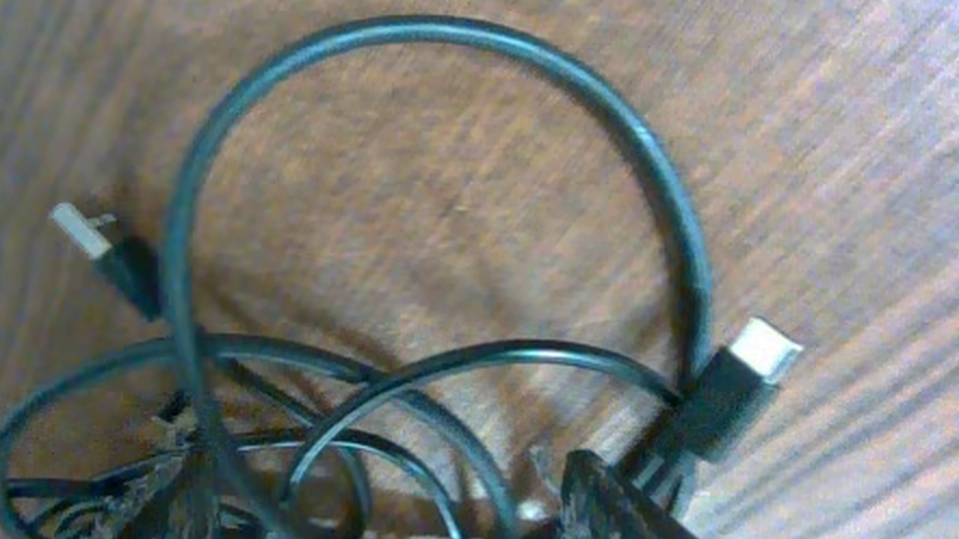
Tell me whether the small plug at <120, 252> is left or right of the end effector. -> Confirmed: left.
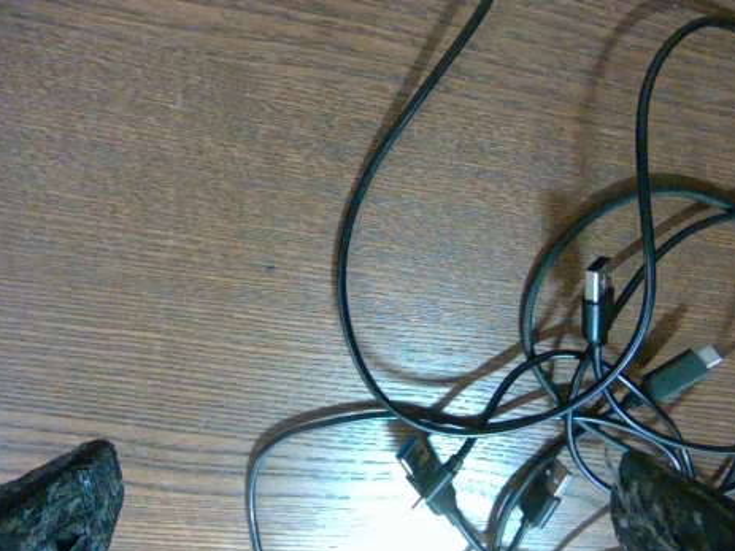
Tell me whether the small connector plug at <596, 304> is left or right of the end effector. -> Confirmed: right.
